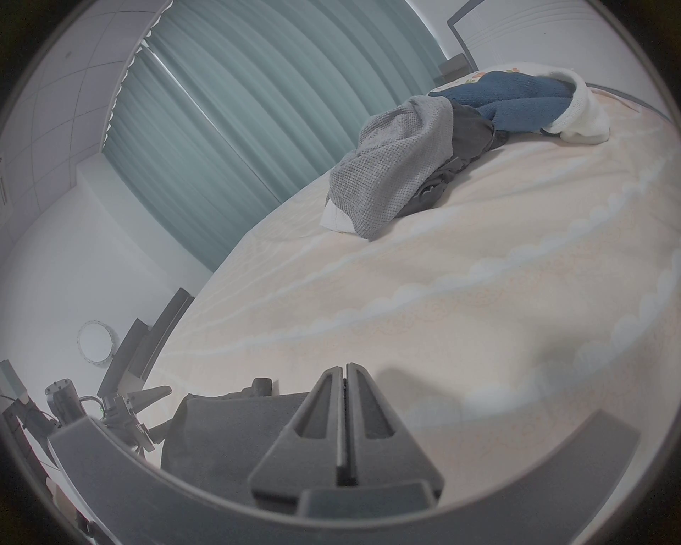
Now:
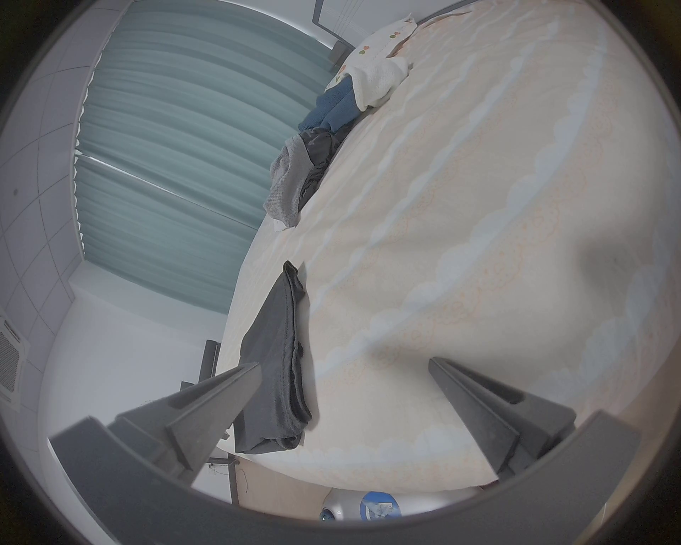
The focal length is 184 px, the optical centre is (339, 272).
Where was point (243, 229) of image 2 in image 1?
[268, 196]
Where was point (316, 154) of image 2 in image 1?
[462, 141]
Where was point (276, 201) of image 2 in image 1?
[366, 177]
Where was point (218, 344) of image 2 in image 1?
[190, 298]
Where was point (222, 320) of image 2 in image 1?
[206, 276]
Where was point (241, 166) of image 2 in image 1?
[297, 131]
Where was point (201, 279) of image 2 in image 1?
[203, 227]
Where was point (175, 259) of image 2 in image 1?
[187, 194]
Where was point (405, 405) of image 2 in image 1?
out of view
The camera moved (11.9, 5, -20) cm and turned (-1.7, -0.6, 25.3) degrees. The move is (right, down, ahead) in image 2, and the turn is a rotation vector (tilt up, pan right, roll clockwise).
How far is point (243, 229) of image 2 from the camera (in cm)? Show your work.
In image 1: (268, 196)
Lens distortion: too large to triangulate
Estimated depth ≈ 173.7 cm
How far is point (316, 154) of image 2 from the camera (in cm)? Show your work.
In image 1: (462, 141)
Lens distortion: too large to triangulate
Estimated depth ≈ 35.6 cm
